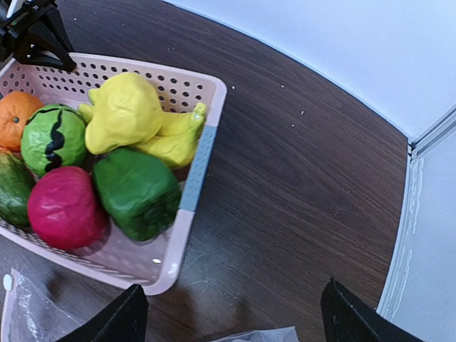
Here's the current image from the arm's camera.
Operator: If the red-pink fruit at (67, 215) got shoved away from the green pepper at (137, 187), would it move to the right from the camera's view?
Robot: No.
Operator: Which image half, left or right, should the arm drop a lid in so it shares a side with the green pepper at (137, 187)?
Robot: Left.
